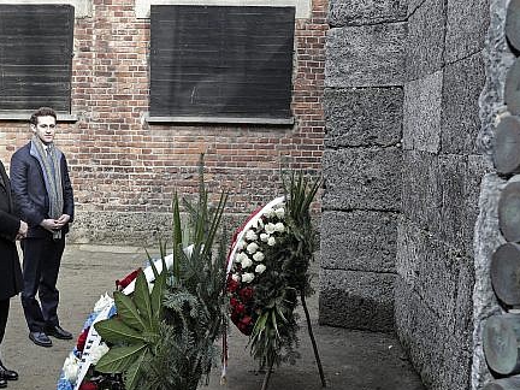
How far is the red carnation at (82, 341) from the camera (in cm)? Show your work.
Edges: (86, 328), (79, 351)
True size ≈ 10.0 cm
Apparent size = √((86 - 79)² + (351 - 328)²) = 24 px
Focal length ≈ 800 px
Distance from the camera = focal length · true size / apparent size = 800 · 10.0 / 24 = 333.3 cm
